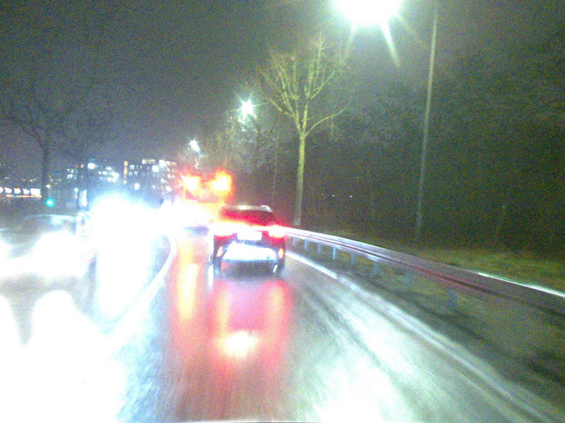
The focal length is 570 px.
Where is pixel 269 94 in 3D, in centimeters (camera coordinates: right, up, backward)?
(-55, 466, -2379)

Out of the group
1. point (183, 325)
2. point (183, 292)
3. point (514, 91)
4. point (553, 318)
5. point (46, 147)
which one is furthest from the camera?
point (514, 91)

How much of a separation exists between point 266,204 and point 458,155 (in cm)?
2323

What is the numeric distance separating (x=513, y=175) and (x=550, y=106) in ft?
16.4

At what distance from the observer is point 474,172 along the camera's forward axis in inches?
1215

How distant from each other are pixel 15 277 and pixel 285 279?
17.8 ft

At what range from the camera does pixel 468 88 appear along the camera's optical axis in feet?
131

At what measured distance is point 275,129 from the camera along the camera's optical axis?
35446mm

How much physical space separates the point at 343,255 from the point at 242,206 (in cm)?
631

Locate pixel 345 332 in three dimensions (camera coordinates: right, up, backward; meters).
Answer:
(0.80, -1.46, -7.23)

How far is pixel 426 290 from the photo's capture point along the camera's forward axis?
33.9ft

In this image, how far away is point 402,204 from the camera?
42.2 meters

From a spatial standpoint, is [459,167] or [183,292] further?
[459,167]

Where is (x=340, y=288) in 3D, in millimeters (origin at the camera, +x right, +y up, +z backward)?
(1119, -1419, -10982)

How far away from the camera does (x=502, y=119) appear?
3060 centimetres

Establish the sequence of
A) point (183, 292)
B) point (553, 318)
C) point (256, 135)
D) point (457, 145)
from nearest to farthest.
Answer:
point (553, 318)
point (183, 292)
point (256, 135)
point (457, 145)

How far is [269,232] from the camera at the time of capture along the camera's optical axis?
1243 cm

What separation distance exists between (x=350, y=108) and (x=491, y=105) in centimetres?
1573

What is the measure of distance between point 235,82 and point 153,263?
10768 millimetres

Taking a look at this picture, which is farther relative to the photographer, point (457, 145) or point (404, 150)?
point (404, 150)

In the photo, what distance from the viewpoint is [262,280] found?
12.3m

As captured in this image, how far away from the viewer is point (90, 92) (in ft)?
76.3

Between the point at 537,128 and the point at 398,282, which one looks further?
the point at 537,128
